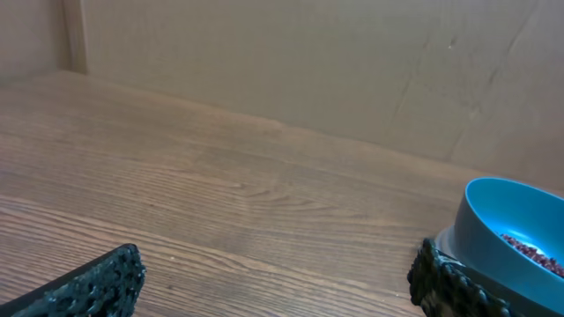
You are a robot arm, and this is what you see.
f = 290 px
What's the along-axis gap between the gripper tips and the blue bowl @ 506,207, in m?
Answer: 0.220 metres
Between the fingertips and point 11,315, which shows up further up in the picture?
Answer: the fingertips
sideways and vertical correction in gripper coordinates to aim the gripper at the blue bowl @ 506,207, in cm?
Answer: right by 27.8 centimetres, then down by 13.6 centimetres
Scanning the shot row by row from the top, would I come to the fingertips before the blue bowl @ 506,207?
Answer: no
